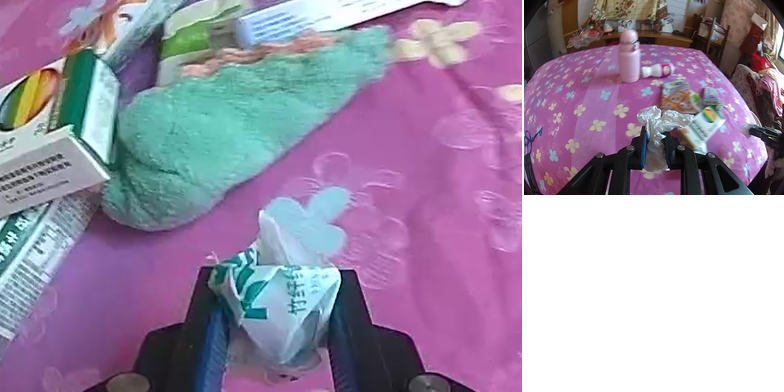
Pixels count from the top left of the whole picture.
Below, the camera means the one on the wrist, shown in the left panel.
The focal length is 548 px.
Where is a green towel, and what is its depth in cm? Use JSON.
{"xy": [236, 125], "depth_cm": 20.6}
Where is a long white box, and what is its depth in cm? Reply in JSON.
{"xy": [351, 1], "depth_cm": 23.0}
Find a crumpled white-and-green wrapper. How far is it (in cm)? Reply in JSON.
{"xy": [284, 291], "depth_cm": 10.5}
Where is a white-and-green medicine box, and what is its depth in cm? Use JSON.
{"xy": [13, 148], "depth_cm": 18.8}
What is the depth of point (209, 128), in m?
0.200
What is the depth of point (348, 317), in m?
0.102
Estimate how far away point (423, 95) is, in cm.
23.5
